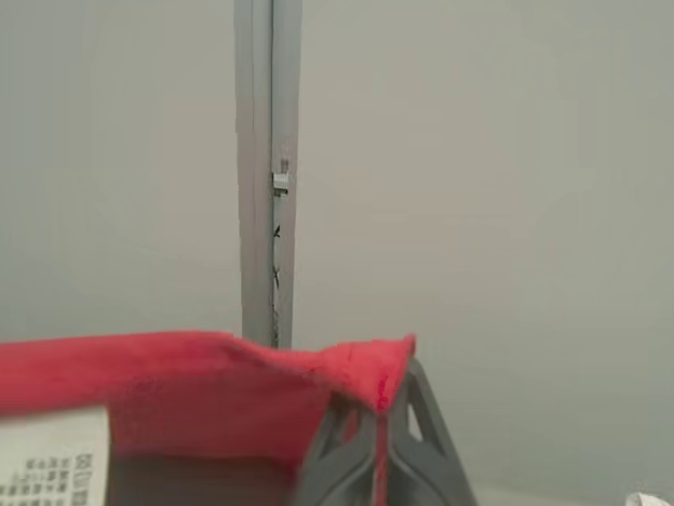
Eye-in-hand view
[request] Camera-wise, the spot at pixel <401, 229> or the spot at pixel <11, 227>, which is closer?
[reply] spot at pixel <401, 229>
[request] What depth does the camera see the spot at pixel <414, 102> at? Give it in millimeters. Number only.
[reply] 539
[request] At what distance from the camera does the spot at pixel <502, 149> appear? Give it in millimeters. Number only.
[reply] 524
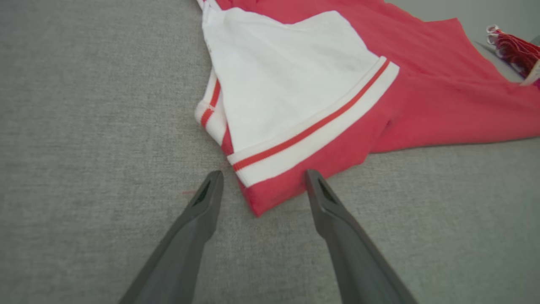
[request] Camera-wise, the spot at pixel <60, 168> or the white sleeve at <291, 85>, which is closer?
[reply] spot at pixel <60, 168>
[request] What depth does the camera see the spot at pixel <247, 213> at? Give it in millimeters. Number only.
[reply] 103
[request] At what distance from the camera does the spot at pixel <350, 180> appear? Give it in millimeters. Number only.
[reply] 126
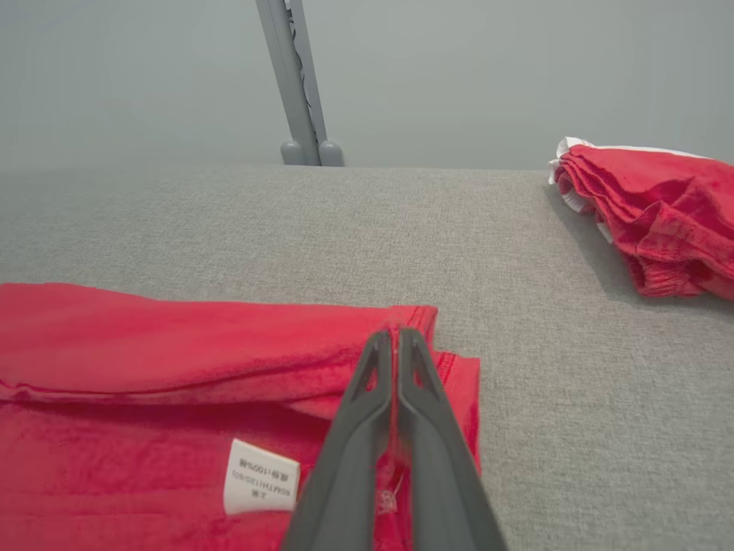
[request] Camera-wise, the grey post at <296, 85> or the garment at <128, 336>, which is closer?
[reply] garment
[request] What depth does the camera see the spot at pixel <601, 405> at? Give it in millimeters. Number only.
[reply] 157
[request] At what distance from the camera does the spot at pixel <68, 496> appear? Give it in millimeters. Number only.
[reply] 141
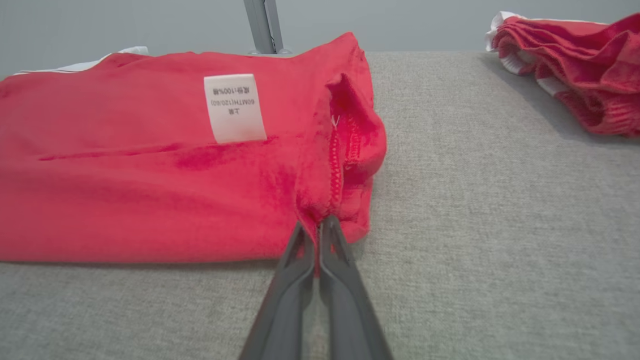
[request] Camera-wise, the spot at pixel <598, 43> or the metal post at <258, 10>, which is closer?
[reply] spot at pixel <598, 43>
[request] What depth does the camera see the garment at <323, 208> at? Give it in millimeters. Number only.
[reply] 103
[request] At what distance from the camera does the spot at pixel <325, 344> appear? Give it in millimeters. Number only.
[reply] 95
